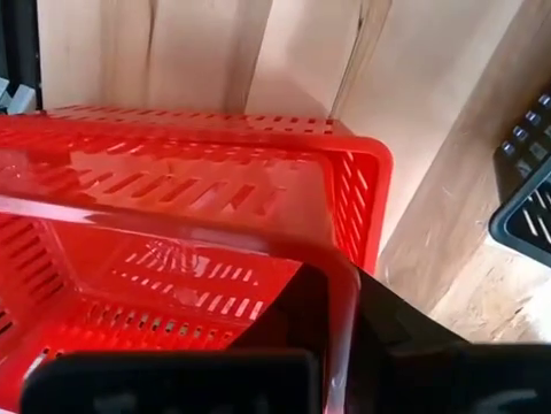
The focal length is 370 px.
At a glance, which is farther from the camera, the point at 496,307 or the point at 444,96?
the point at 496,307

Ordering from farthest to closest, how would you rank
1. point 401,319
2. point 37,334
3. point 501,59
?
point 37,334, point 501,59, point 401,319

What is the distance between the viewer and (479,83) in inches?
5.80

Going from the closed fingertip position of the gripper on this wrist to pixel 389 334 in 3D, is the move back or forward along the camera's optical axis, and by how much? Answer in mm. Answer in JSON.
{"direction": "back", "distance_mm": 47}

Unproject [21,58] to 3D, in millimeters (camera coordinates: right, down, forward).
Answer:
(-117, -69, 176)

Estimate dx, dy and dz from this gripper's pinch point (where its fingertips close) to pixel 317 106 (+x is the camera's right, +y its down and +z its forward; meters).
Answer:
(0.003, -0.063, 0.055)

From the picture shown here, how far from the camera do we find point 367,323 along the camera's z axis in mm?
67

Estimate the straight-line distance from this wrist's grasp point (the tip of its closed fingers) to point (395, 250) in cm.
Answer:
9.9

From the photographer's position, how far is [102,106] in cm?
18.1

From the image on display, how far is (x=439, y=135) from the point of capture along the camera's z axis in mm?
161

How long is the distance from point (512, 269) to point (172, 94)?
0.629 ft

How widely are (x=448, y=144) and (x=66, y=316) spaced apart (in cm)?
21.3

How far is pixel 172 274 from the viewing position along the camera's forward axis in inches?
7.98

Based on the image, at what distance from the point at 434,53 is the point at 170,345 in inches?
7.20

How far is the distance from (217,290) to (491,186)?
0.479 feet

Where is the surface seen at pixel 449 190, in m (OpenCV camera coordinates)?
(0.083, -0.008, 0.173)

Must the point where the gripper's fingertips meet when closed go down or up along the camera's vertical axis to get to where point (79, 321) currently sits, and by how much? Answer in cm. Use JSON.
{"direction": "down", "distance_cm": 4.2}

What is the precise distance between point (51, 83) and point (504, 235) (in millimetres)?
205

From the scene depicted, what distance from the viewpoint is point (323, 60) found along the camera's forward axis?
153mm

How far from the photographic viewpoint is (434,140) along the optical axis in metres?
0.16

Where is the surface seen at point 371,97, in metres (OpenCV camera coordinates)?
(0.041, -0.047, 0.158)

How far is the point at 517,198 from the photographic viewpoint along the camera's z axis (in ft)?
0.40

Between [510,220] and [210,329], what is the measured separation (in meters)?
0.15

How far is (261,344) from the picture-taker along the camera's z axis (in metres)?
0.06

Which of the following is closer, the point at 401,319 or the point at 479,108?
the point at 401,319

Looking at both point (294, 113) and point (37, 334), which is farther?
point (37, 334)

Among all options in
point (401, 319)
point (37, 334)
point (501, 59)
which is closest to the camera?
point (401, 319)
